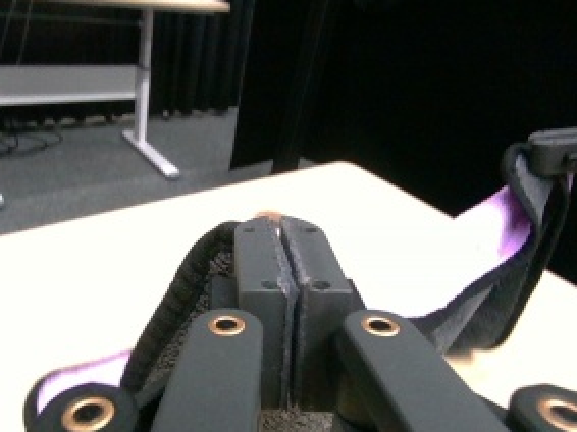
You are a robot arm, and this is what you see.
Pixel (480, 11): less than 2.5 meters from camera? yes
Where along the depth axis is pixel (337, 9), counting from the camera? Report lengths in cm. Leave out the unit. 153.7
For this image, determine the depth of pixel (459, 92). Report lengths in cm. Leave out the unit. 145.4
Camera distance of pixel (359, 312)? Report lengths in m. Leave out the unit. 0.077
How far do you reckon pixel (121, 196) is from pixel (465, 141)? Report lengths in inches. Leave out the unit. 51.6
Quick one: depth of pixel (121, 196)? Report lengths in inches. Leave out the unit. 71.1
